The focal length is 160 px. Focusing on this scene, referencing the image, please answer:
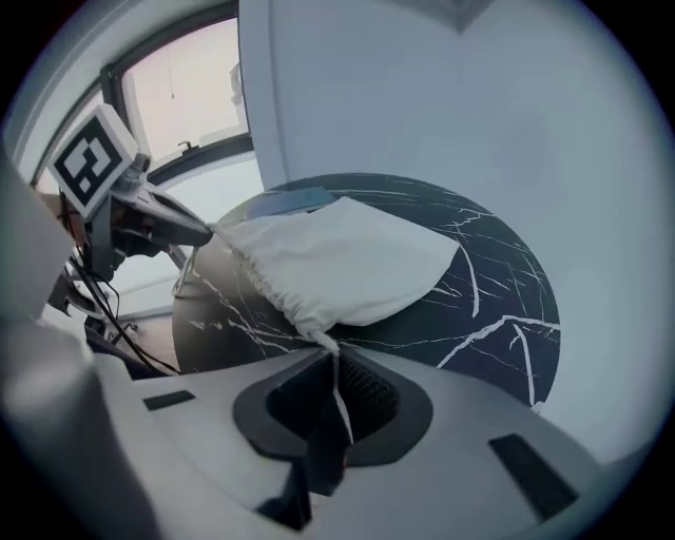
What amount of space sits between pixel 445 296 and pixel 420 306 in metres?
0.04

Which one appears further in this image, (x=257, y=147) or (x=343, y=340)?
(x=257, y=147)

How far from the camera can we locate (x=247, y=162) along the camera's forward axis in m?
0.77

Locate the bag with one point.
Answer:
(338, 265)

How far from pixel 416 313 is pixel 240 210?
46.2 cm

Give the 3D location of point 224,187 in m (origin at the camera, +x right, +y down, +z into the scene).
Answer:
(-0.707, -0.509, 0.805)

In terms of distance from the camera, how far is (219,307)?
0.17m

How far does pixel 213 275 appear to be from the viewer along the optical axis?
0.21 m

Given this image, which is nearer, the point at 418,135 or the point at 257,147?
the point at 257,147

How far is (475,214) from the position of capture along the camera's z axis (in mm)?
339

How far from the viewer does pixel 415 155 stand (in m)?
0.65

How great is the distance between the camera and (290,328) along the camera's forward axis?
6.01 inches

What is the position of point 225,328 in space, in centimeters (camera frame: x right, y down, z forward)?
(-12.7, 6.8, 15.1)

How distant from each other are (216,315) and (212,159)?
102.1 centimetres

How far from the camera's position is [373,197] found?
392 mm

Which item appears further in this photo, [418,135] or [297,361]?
[418,135]

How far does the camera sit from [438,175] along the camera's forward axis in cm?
70.8

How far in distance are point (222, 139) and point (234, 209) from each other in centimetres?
69.1
